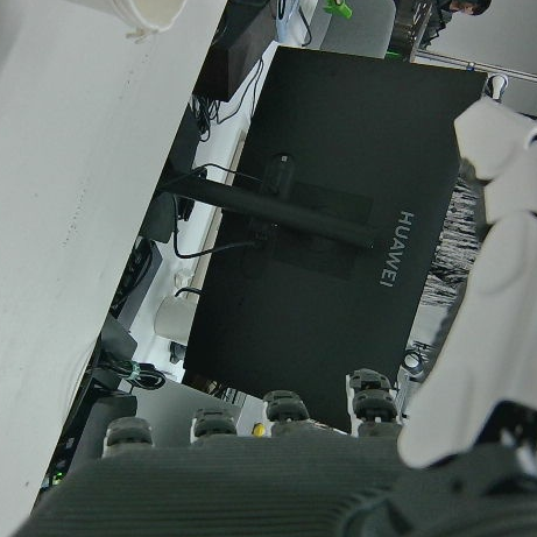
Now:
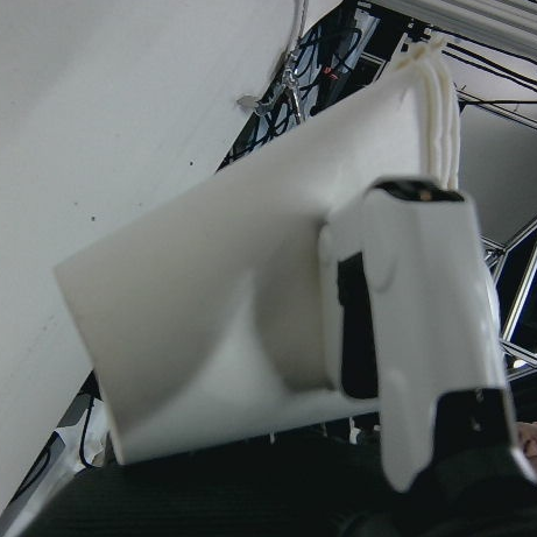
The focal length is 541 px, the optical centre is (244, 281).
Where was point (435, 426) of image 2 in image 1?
on the gripper
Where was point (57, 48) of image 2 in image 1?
out of view
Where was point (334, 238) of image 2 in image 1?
out of view
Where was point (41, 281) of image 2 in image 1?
[117, 30]
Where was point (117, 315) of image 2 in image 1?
out of view
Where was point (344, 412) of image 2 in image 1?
out of view
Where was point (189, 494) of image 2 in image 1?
on the gripper
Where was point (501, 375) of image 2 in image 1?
on the gripper
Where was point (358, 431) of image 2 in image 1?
out of view
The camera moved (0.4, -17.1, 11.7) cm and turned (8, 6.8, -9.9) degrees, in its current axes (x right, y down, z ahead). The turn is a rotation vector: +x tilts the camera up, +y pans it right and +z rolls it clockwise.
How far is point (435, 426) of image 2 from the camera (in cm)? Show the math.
In image 1: it moves with the camera, so can't triangulate
Estimated depth ≈ 9.6 cm
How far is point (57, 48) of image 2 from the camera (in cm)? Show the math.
In image 1: out of view, so can't triangulate
Estimated depth ≈ 27.5 cm
